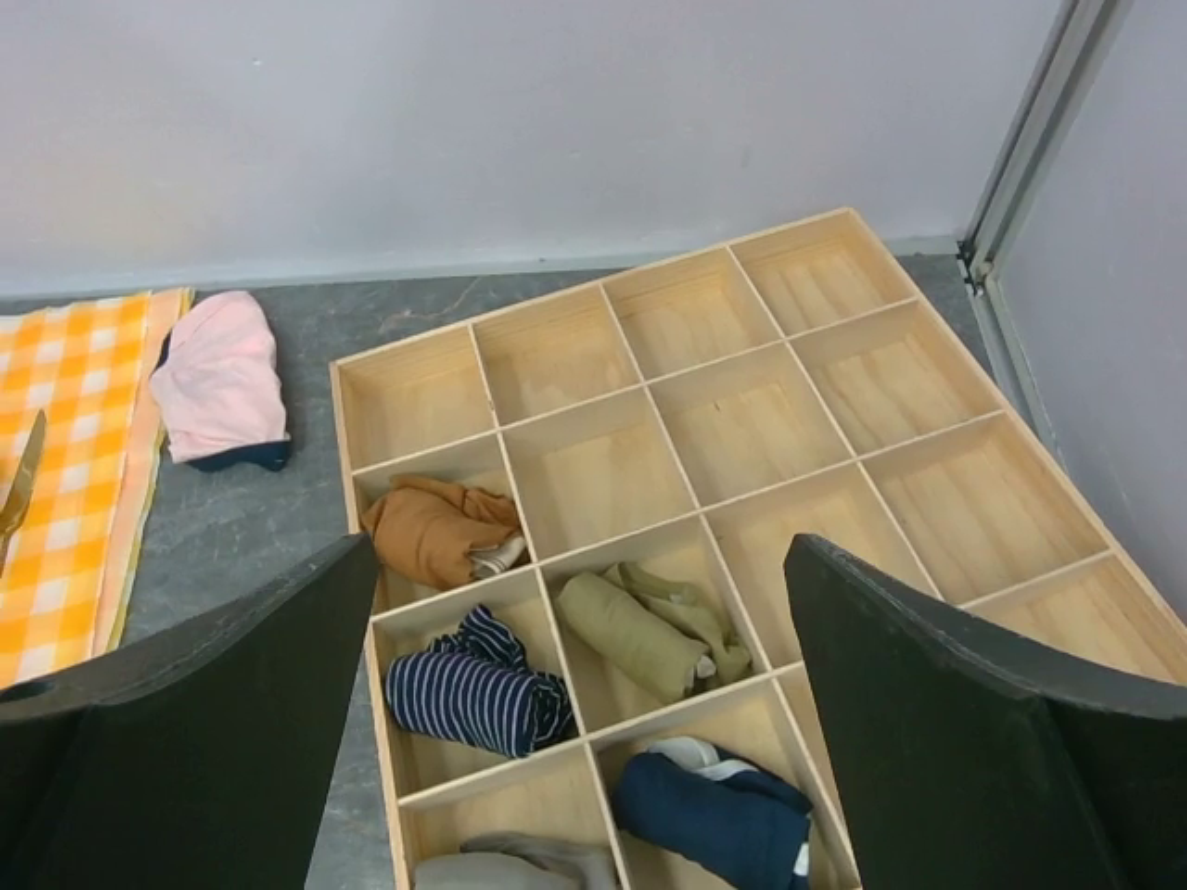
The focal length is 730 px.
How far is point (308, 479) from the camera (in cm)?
57.0
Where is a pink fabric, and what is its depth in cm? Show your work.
Location: (216, 388)
Opposite edges: (153, 388), (274, 361)
Span in pixels = sqrt((274 - 153)^2 + (388 - 361)^2) = 124 px
Real span: about 10.5 cm
Distance from the camera = focal length * real span / span in pixels = 730 * 10.5 / 124 = 61.8 cm
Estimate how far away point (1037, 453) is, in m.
0.468
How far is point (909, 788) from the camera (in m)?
0.093
